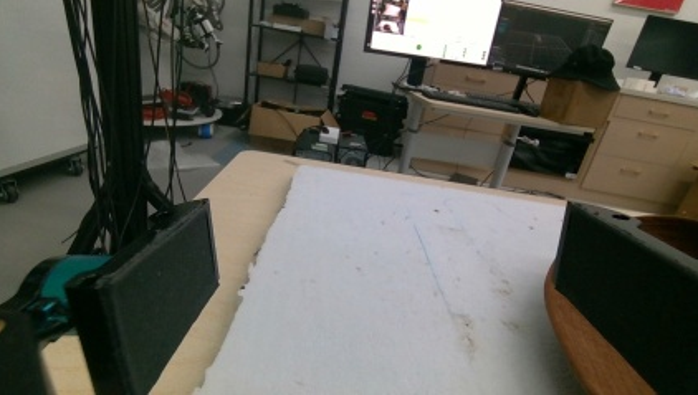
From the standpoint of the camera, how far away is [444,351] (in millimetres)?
213

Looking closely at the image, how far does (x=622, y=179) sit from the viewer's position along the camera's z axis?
9.066ft

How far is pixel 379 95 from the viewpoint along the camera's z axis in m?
2.710

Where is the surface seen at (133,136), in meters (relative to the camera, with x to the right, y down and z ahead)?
(-0.640, -0.182, 1.059)

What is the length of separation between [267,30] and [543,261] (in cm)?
342.3

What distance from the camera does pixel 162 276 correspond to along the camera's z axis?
6.9cm

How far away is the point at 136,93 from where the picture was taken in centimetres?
105.3

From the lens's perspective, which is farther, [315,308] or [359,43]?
[359,43]

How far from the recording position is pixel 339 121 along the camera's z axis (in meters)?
2.845

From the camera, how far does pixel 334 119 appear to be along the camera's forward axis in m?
2.755

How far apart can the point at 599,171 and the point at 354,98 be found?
6.507 ft

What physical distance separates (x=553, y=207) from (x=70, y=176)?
228.9 cm

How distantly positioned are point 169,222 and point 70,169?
7.803 ft

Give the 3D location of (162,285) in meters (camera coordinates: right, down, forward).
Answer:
(-0.036, 0.017, 0.069)

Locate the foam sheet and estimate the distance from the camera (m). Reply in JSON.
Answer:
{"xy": [396, 278], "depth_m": 0.276}

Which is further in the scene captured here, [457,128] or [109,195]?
[457,128]

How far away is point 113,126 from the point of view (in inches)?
40.38
